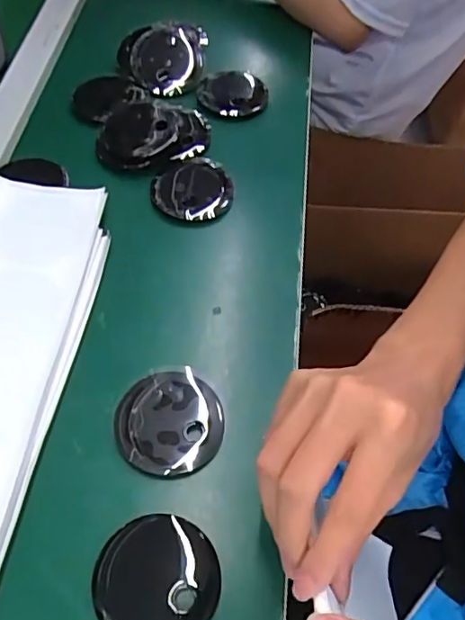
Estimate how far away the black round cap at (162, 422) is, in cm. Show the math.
Opposite edges: (169, 370), (169, 478)
Real size ≈ 7.9 cm
Size in pixels = 478 − 370 = 108 px
Focal length ≈ 540 px
Distance from the camera = focal length × real size ÷ size in pixels = 540 × 7.9 ÷ 108 = 39.5 cm
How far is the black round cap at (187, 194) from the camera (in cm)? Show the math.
Opposite edges: (150, 191), (234, 191)
Real size ≈ 8.1 cm
Size in pixels = 234 − 150 = 84 px
Distance from the camera = focal length × real size ÷ size in pixels = 540 × 8.1 ÷ 84 = 52.1 cm
